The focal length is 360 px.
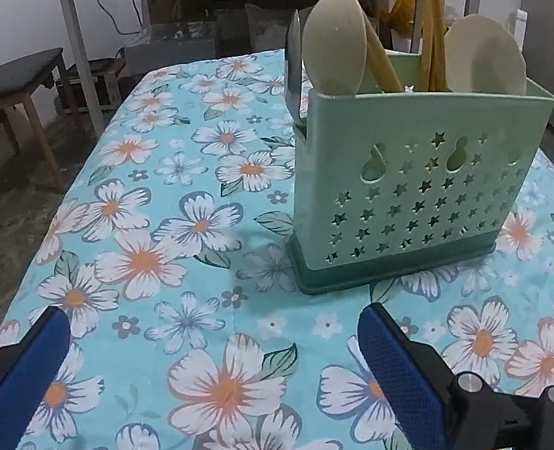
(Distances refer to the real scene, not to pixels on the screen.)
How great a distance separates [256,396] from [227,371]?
2.4 centimetres

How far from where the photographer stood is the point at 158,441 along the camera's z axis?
0.164 m

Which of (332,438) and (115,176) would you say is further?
(115,176)

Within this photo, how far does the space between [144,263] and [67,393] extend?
0.367ft

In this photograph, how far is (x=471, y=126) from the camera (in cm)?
18.0

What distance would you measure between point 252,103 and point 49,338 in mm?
397

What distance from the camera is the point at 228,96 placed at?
453 mm

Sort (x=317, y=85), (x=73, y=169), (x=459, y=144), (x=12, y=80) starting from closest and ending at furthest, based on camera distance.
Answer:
(x=317, y=85), (x=459, y=144), (x=12, y=80), (x=73, y=169)

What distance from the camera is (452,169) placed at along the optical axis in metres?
0.202

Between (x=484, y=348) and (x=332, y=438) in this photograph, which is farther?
(x=484, y=348)

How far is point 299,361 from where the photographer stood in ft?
0.673

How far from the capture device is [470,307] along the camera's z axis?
233mm

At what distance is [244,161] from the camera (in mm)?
350

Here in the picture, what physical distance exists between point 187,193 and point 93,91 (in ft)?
3.040

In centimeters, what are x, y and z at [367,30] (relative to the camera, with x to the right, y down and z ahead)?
(5.4, -10.5, 17.6)

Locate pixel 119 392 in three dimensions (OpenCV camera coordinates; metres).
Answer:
(-0.088, 0.100, 0.181)

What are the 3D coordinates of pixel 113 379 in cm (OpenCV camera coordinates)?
(-9.4, 9.5, 18.8)

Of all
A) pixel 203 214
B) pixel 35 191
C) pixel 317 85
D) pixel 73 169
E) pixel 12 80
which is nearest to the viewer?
pixel 317 85

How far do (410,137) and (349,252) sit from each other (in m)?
0.087

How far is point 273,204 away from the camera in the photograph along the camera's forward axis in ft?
1.007

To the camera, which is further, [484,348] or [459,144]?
[484,348]

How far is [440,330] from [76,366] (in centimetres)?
23.8

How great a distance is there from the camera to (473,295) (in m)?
0.240
